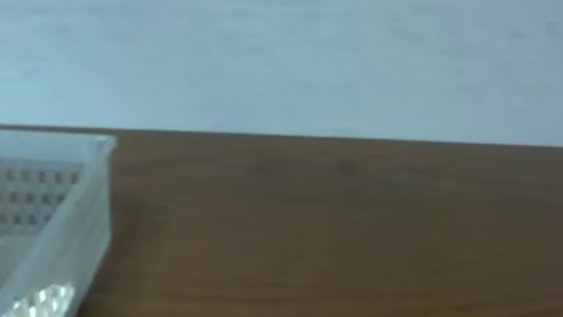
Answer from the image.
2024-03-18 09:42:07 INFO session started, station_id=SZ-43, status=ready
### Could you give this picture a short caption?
Basket on a brown wooden surface

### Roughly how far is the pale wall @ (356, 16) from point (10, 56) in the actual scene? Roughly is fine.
about 39 cm

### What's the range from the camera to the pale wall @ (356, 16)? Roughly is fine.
about 55 cm

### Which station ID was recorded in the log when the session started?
The station ID recorded was SZ-43.

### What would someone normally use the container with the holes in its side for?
Holding or storing small items

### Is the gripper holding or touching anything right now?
Nothing that can be seen

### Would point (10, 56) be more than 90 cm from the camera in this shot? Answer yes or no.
no

